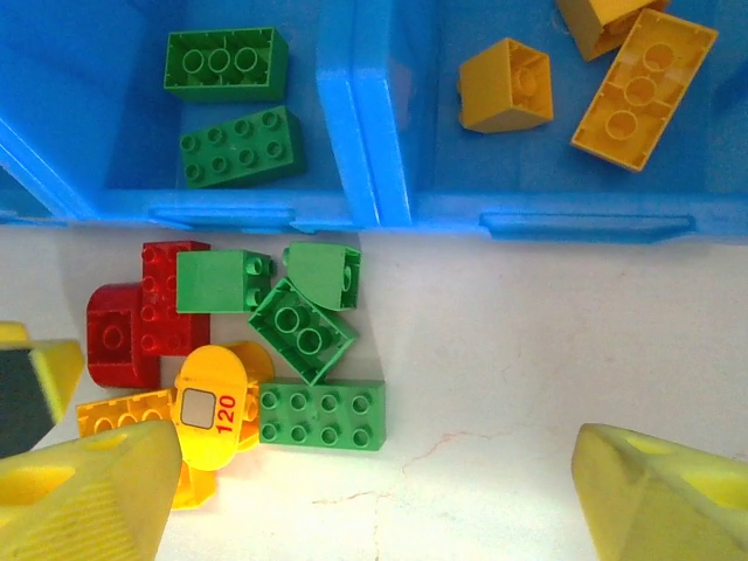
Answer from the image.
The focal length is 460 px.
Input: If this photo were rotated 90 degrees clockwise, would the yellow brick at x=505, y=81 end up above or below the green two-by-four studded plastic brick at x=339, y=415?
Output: below
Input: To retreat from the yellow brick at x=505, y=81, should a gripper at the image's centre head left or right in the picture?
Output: left
